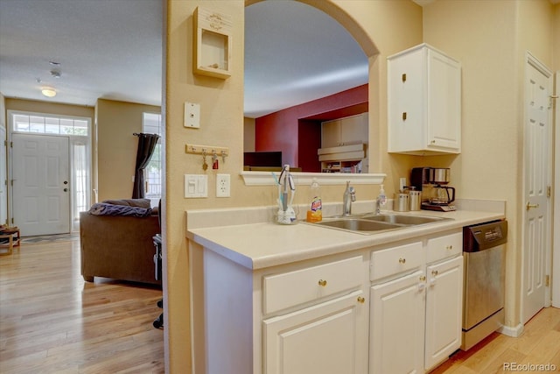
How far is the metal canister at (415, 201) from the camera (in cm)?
232.8
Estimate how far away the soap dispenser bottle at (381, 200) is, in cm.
214.8
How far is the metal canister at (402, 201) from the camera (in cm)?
228.1
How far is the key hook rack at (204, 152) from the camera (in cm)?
148.6
